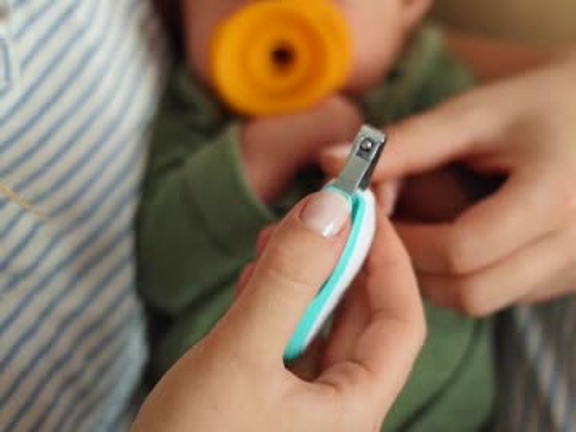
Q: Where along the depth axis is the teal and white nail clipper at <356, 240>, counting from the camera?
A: About 0.399 m.
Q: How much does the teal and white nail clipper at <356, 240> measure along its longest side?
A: Maybe 0.078 m.
